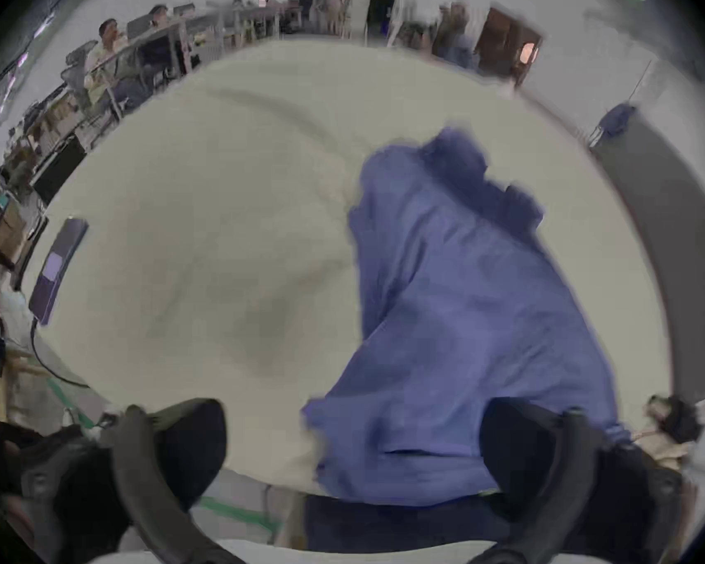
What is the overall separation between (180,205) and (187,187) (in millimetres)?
32

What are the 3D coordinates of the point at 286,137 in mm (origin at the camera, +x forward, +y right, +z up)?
(285, -93, 205)

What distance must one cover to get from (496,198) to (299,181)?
0.908 ft

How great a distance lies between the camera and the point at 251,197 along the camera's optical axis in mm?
232

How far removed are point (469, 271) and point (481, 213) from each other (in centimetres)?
10.2

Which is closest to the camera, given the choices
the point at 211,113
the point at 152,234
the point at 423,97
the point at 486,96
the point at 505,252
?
the point at 152,234

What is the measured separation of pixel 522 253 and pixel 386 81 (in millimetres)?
535

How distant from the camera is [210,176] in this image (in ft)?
0.787

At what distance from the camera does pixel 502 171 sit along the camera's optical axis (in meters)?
0.341

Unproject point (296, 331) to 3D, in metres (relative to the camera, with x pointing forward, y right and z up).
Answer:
(0.184, -0.046, -0.040)

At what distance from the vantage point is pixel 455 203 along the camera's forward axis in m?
0.267

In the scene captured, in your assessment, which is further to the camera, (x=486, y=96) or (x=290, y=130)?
(x=486, y=96)

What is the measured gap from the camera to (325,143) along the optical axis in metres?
0.286

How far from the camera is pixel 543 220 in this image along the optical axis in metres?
0.307

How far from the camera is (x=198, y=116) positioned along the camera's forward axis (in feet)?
1.001

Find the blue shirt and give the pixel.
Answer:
[461,310]

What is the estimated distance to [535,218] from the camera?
28.5cm

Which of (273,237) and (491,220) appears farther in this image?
(491,220)
